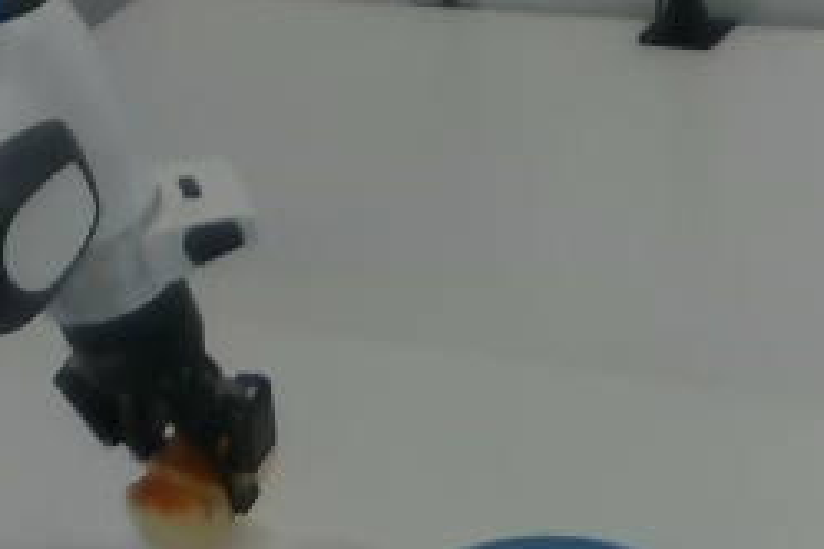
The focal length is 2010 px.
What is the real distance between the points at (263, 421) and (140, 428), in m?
0.081
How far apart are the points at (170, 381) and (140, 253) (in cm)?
10.1
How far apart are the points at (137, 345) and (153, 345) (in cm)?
0.9
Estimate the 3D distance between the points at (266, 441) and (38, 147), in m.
0.263
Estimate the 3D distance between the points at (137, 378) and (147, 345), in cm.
2.2
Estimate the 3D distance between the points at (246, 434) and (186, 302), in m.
0.083
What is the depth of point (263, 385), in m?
1.123
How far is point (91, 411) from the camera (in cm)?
118.5
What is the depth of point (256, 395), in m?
1.120
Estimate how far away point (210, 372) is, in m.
1.128
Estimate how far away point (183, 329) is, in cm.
110.1
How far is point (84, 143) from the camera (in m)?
0.997
